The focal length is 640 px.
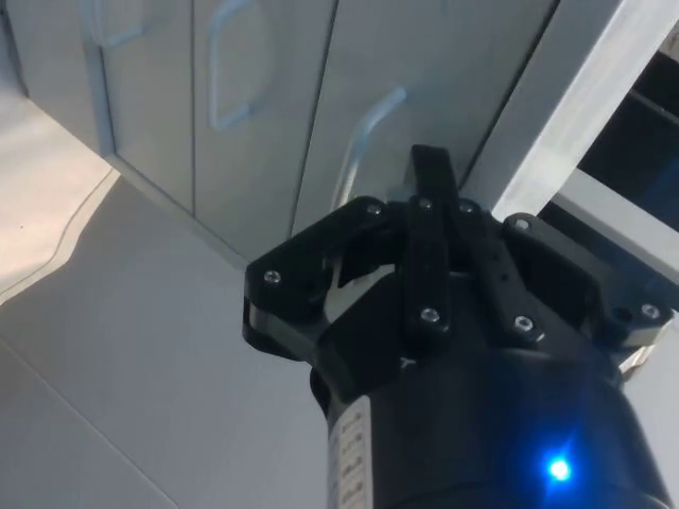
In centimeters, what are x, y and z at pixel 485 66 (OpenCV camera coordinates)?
(4.9, -6.9, 22.3)

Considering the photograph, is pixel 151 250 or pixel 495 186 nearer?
pixel 495 186

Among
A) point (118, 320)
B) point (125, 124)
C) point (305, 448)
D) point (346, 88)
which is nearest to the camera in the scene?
point (346, 88)

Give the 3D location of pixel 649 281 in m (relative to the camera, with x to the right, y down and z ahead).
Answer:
(0.691, 0.035, 1.459)

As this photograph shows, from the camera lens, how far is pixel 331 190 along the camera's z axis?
31.9cm

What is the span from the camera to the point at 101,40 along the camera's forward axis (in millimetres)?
371

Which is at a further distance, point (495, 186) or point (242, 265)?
point (242, 265)

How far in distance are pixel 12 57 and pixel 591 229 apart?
130.4 cm

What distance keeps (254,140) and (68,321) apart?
1049mm

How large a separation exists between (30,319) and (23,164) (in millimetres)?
832

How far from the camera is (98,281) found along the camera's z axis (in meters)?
1.277

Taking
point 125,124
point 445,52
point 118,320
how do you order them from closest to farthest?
point 445,52, point 125,124, point 118,320

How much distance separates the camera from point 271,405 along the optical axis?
119.5cm

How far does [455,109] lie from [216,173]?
181 mm

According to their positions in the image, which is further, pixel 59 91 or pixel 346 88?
pixel 59 91

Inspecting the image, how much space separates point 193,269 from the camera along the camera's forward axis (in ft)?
4.182

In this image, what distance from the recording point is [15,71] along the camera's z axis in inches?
18.21

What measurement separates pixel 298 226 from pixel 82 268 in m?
1.051

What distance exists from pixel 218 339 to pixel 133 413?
0.655 feet

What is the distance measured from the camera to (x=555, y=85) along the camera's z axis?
211mm

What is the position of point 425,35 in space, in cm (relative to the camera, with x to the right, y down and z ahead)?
(3.0, -8.2, 23.1)

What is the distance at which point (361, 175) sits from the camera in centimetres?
29.7

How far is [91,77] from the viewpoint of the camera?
396 millimetres
